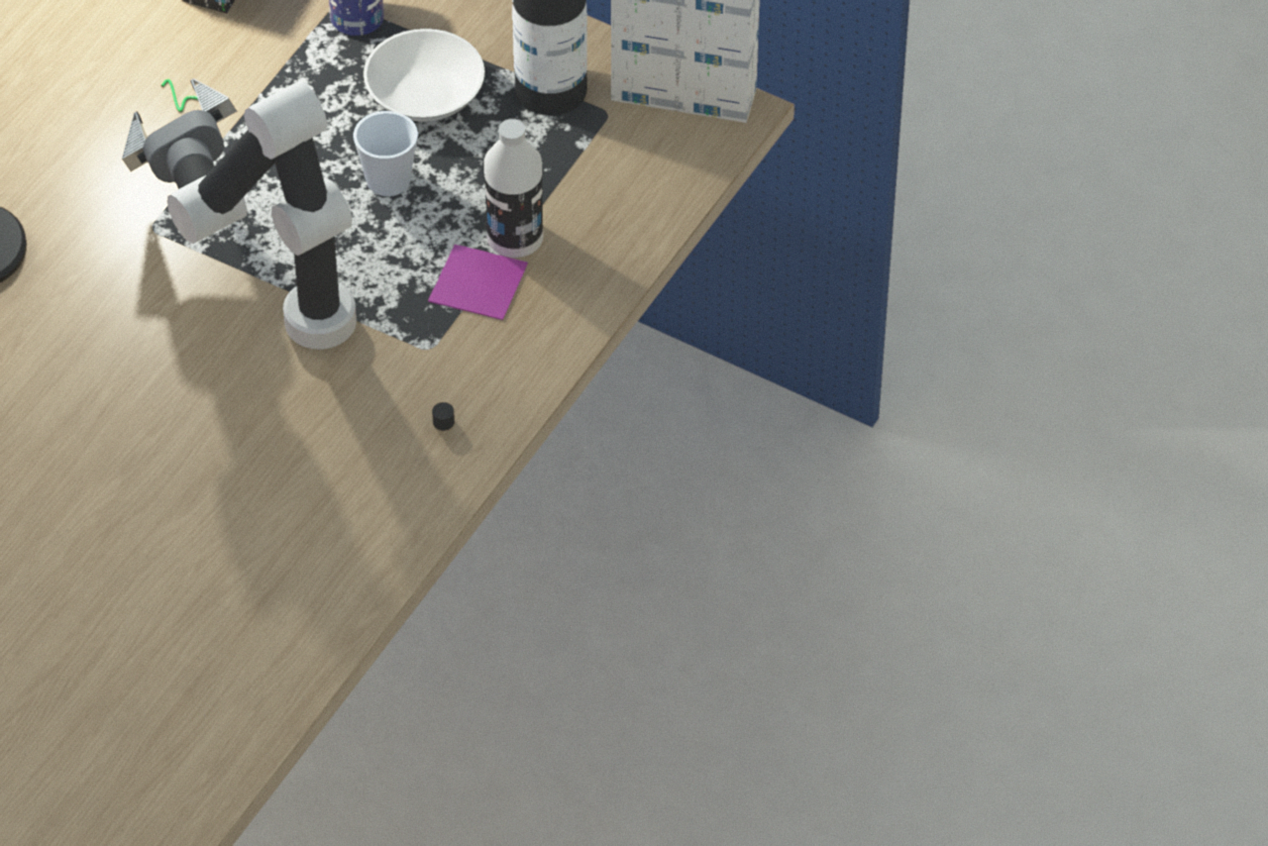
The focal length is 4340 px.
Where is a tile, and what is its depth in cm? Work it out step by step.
Location: (477, 281)
Endpoints: (441, 272), (515, 291)
Apparent span = √((515 − 441)² + (291 − 272)²) = 76 px
Physical span ≈ 9.1 cm
Depth = focal length × physical span / apparent span = 4340 × 9.1 / 76 = 519.7 cm
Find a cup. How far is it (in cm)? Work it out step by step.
Location: (386, 151)
Endpoints: (385, 111), (385, 195)
Apparent span = 195 − 111 = 84 px
Physical span ≈ 10.0 cm
Depth = focal length × physical span / apparent span = 4340 × 10.0 / 84 = 516.7 cm
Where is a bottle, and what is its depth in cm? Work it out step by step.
Location: (513, 193)
Endpoints: (486, 189), (541, 187)
Apparent span = √((541 − 486)² + (189 − 187)²) = 55 px
Physical span ≈ 6.4 cm
Depth = focal length × physical span / apparent span = 4340 × 6.4 / 55 = 505.0 cm
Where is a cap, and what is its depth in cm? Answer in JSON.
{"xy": [443, 416], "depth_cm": 493.2}
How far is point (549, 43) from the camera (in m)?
5.15
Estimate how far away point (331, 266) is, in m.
4.94
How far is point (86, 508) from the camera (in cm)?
487.4
